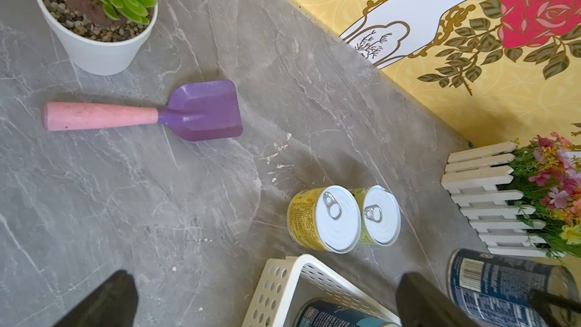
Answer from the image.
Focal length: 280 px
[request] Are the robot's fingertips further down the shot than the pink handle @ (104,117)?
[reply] yes
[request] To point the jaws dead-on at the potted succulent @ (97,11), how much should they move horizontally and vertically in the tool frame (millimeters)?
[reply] 142 to the left / 66 up
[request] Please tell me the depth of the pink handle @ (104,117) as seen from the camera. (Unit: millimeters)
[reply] 274
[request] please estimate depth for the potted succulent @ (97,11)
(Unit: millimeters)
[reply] 239
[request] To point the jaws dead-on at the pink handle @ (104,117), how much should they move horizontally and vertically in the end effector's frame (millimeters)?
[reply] 157 to the left / 25 down
